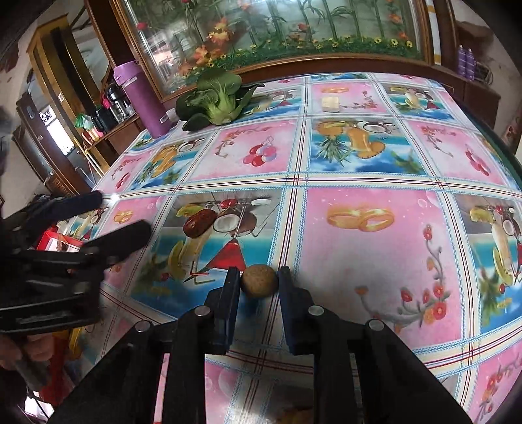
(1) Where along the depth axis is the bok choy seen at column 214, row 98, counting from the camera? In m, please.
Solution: 0.280
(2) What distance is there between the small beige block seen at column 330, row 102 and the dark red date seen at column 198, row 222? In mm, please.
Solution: 244
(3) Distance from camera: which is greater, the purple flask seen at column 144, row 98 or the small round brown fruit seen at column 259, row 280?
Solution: purple flask
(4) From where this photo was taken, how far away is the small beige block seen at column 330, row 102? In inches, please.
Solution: 9.6
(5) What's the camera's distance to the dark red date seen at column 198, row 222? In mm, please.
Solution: 182
